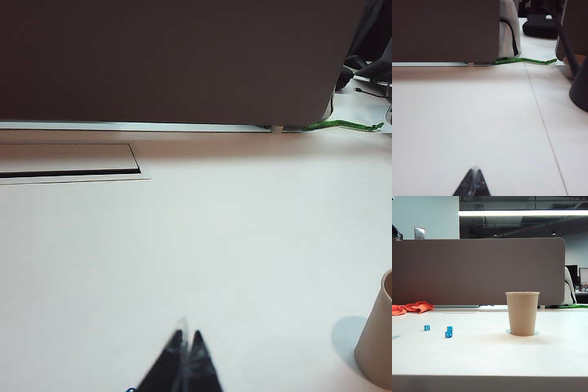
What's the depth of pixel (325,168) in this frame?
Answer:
Around 67.2 cm.
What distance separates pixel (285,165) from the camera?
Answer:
Roughly 65.8 cm from the viewpoint.
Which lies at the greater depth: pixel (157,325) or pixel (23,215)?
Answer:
I'd go with pixel (23,215).
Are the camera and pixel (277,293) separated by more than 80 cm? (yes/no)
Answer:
No
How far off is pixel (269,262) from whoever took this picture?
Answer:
Approximately 43.9 cm.
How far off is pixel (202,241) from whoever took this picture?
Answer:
Its depth is about 45.2 cm.
